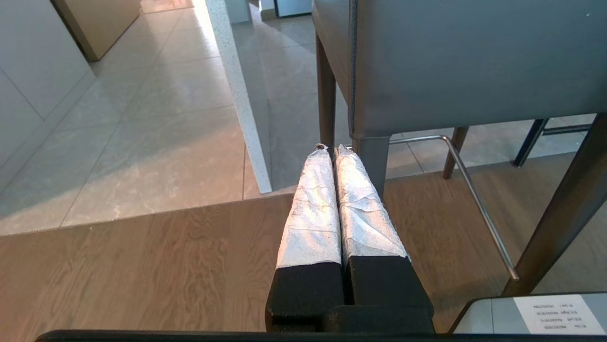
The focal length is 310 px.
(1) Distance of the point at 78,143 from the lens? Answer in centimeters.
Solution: 134.8 centimeters.
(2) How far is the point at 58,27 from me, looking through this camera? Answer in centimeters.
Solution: 156.8 centimeters.
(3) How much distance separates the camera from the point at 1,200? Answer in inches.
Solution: 45.1 inches.
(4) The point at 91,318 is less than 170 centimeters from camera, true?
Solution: Yes.
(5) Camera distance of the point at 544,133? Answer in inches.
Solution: 37.8 inches.
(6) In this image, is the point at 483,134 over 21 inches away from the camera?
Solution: Yes.
